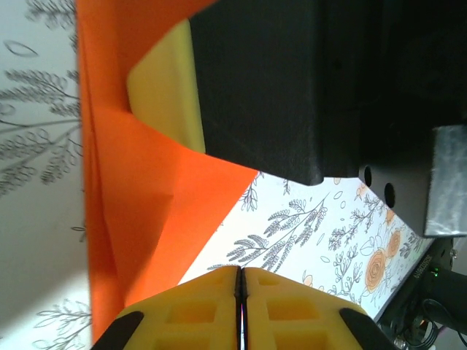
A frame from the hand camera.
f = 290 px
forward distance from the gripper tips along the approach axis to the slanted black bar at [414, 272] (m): 0.179
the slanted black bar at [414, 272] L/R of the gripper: right
